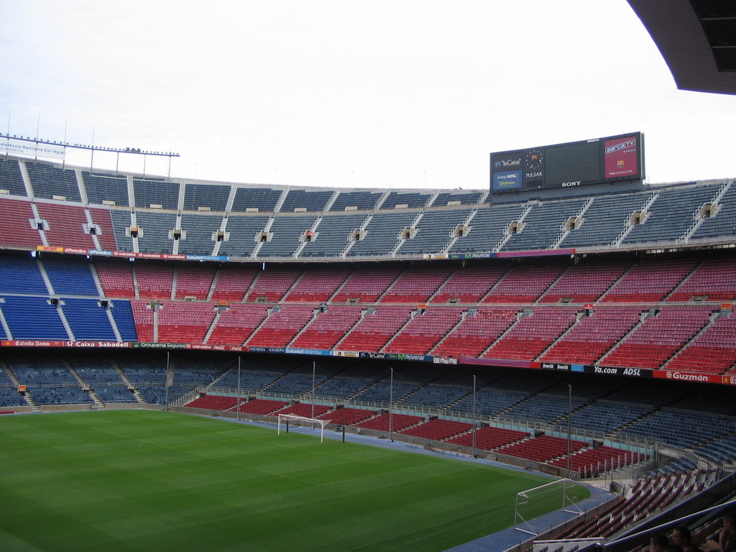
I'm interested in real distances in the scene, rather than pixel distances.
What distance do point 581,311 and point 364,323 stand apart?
1937 centimetres

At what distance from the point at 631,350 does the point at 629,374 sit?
356 cm

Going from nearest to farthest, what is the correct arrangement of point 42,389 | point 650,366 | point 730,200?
point 650,366
point 730,200
point 42,389

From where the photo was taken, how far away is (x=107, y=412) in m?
54.9

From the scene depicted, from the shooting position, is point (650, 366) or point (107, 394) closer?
point (650, 366)

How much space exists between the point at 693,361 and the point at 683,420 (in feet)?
11.8

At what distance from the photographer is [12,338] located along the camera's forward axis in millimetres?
55438

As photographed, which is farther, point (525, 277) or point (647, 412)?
point (525, 277)

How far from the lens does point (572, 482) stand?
104 ft

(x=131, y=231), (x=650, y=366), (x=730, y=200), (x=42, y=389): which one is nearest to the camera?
(x=650, y=366)

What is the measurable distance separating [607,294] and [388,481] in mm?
24903

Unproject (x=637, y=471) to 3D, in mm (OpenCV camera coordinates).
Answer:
(14105, 10264, 33844)

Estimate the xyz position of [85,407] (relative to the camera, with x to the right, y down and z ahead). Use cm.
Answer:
(-2460, 1150, 5631)

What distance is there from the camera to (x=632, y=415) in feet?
133

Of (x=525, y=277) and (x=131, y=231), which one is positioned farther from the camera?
(x=131, y=231)

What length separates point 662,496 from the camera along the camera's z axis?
2338cm

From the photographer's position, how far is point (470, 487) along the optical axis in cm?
3253

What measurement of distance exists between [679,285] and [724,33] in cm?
3809

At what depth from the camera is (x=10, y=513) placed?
25.9 m

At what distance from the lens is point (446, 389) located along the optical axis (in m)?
51.6

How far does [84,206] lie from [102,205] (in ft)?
6.23

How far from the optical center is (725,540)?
9.59 m

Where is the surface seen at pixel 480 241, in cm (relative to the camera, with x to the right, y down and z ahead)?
(1005, -312, 5772)
